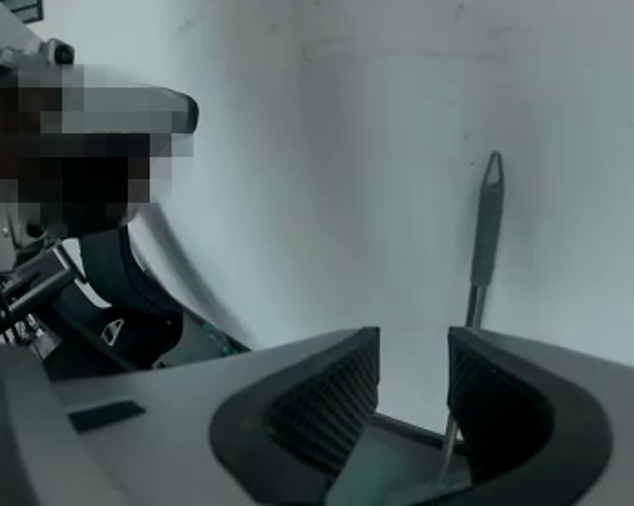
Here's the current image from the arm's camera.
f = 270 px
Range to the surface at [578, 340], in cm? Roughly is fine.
I'd say 22 centimetres.
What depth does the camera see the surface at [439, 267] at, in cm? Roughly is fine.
The depth is 29 centimetres.
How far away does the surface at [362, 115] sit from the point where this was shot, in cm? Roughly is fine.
About 24 centimetres from the camera.
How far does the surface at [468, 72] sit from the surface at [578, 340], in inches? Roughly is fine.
approx 12 inches
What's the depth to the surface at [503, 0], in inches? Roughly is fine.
Roughly 4 inches from the viewpoint.
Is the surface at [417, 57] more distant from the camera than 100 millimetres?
Yes.
